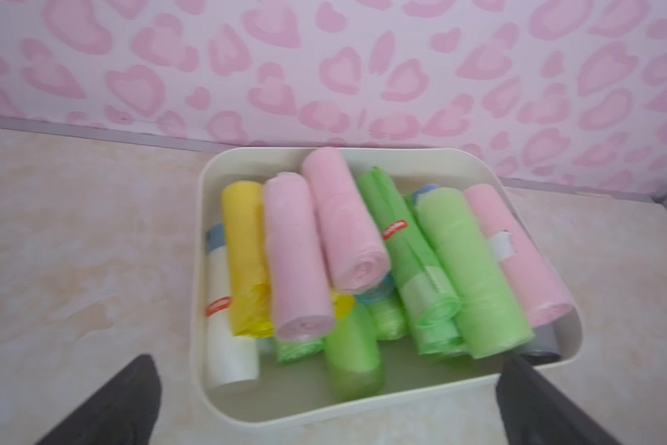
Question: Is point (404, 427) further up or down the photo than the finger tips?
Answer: down

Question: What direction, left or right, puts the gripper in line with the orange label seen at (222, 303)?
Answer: left

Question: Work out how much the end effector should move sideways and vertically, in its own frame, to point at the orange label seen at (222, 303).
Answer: left by 9.4 cm / down by 14.8 cm

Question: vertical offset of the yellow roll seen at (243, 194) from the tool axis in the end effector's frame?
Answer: down by 8.2 cm

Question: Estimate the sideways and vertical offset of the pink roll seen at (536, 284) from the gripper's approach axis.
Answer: right by 18.3 cm / down by 12.8 cm

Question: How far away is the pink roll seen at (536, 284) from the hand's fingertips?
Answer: approximately 27.9 cm

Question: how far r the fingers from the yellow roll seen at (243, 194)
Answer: approximately 26.5 cm

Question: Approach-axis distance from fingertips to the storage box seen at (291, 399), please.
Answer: approximately 13.0 cm

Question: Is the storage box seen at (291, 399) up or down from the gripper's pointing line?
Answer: down

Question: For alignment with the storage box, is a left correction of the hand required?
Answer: yes

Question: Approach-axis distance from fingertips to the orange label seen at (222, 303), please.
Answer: approximately 16.8 cm

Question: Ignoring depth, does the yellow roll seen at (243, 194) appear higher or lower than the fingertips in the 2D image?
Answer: higher

